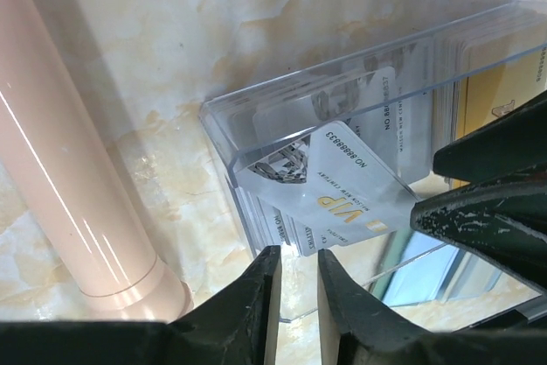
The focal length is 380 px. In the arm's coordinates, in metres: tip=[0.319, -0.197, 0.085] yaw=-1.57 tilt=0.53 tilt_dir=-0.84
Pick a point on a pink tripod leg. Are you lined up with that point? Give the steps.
Pink tripod leg: pixel (51, 148)
Spot straight below the gripper: (243, 185)
Offset right in the picture ≈ -0.077 m
Offset up in the picture ≈ 0.045 m
Picture right, in the arm's axes = (cos(yaw), sin(yaw)) = (cos(-1.57), sin(-1.57)) = (0.001, -1.000)
Picture up, in the arm's axes = (-sin(yaw), cos(yaw)) = (1.000, 0.001)
Move = offset right · picture right + offset up · picture up = -0.077 · (0.001, -1.000) + 0.045 · (1.000, 0.001) = (0.045, 0.077) m
Goal = tip + move = (0.319, -0.197) + (0.045, 0.077) = (0.364, -0.120) m
Length of the move = √(0.045² + 0.077²) = 0.089 m
Lined up (within 0.02 m)? 0.089 ≥ 0.02, so no
